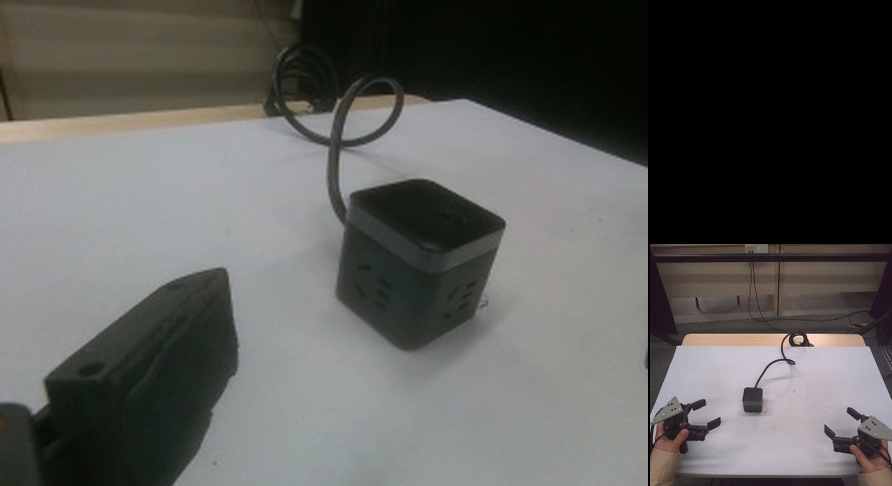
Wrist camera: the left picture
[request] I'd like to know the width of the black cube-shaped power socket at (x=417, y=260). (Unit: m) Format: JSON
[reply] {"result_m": 0.075}
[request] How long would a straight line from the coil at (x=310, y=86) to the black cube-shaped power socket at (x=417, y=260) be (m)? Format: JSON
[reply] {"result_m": 0.415}
